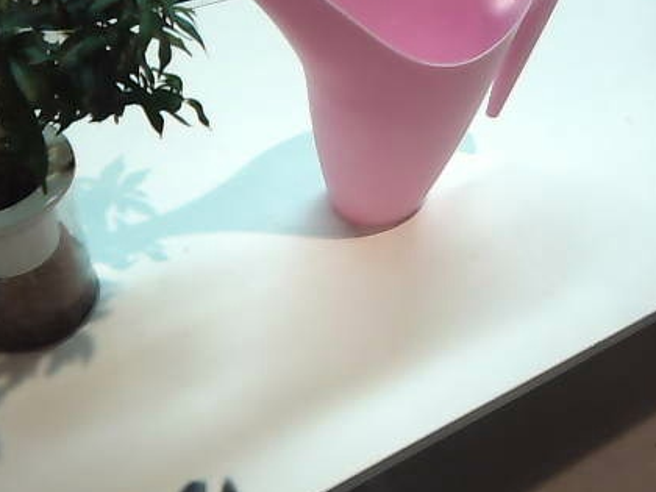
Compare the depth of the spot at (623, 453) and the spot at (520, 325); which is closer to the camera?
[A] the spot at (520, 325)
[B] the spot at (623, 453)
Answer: [A] the spot at (520, 325)
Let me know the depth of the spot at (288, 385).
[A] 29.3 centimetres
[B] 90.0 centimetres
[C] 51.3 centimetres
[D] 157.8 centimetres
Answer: [C] 51.3 centimetres
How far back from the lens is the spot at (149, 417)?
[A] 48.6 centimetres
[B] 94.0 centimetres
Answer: [A] 48.6 centimetres
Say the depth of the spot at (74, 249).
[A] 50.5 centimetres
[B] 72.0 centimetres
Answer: [A] 50.5 centimetres
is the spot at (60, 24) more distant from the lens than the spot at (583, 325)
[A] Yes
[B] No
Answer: [B] No
